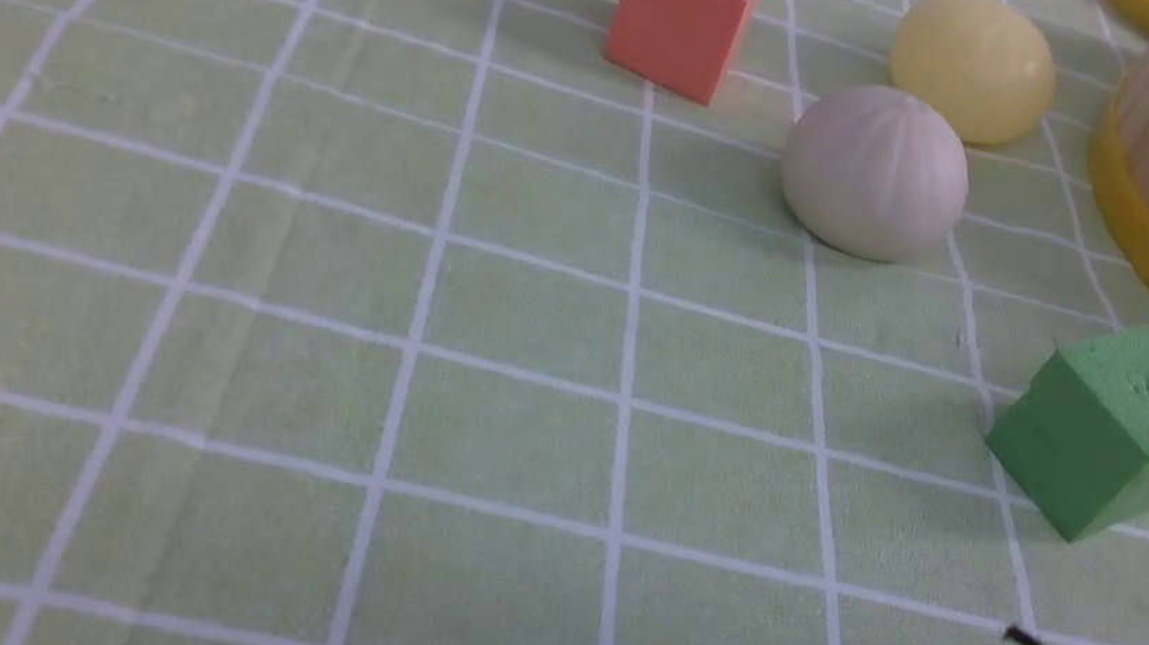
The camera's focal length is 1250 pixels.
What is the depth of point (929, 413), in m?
0.313
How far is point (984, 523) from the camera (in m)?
0.293
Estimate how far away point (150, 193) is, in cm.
27.5
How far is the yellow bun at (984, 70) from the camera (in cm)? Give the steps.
Physical size: about 5.4 cm
Endpoints: (910, 10), (1041, 116)
Apparent size = sqrt((1041 - 910)^2 + (116 - 10)^2) = 169 px
Distance from the camera = focal length * physical size / apparent size = 1250 * 5.4 / 169 = 39.9 cm
